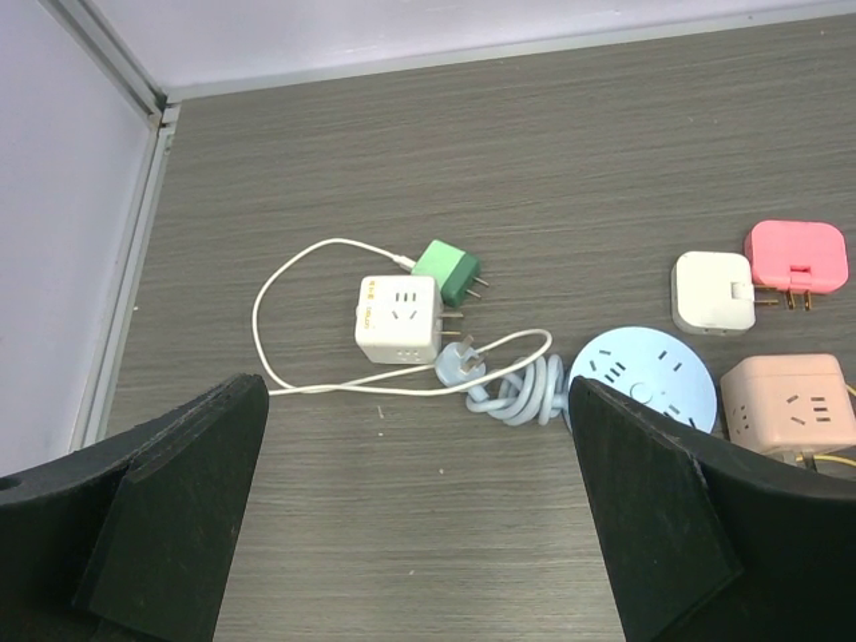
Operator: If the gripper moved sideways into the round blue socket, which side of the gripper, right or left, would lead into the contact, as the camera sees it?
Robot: Right
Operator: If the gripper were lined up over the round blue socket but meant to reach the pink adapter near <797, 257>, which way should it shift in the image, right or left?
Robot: Right
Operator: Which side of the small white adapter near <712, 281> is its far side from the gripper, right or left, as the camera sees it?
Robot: Right
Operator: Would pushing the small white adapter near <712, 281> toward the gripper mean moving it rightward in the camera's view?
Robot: No
